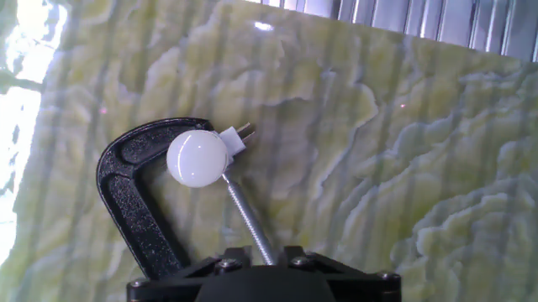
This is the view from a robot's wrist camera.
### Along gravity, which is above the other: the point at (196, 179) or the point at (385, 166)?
The point at (196, 179)

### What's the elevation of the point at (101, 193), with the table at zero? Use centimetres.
1.5 cm

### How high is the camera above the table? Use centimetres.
42.6 cm

